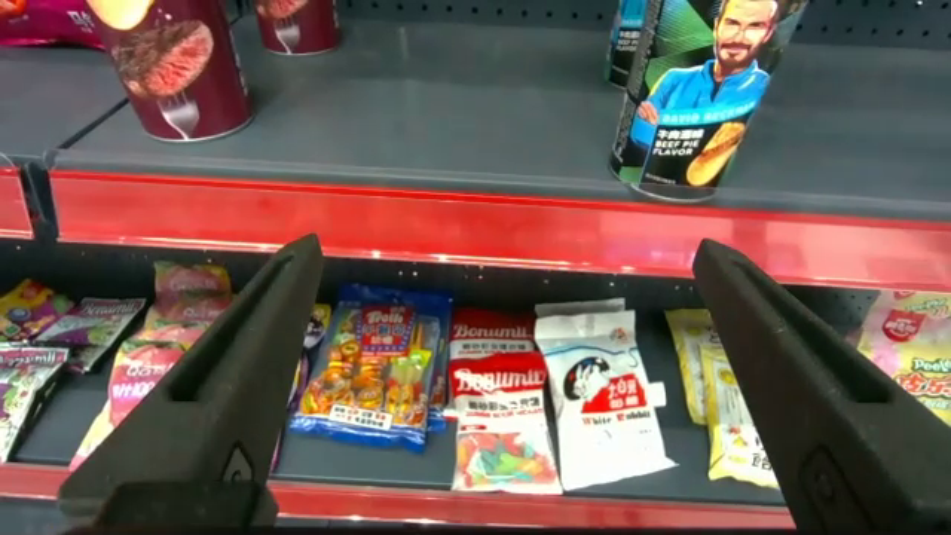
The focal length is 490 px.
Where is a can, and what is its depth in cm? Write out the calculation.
Location: (167, 36)
Opposite edges: (121, 77), (234, 46)
Size in pixels = √((234 − 121)² + (77 − 46)²) = 117 px
Real size ≈ 6.4 cm
Distance = focal length × real size / size in pixels = 490 × 6.4 / 117 = 26.8 cm
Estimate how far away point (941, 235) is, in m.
0.259
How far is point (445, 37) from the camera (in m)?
0.446
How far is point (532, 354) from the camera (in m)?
0.627
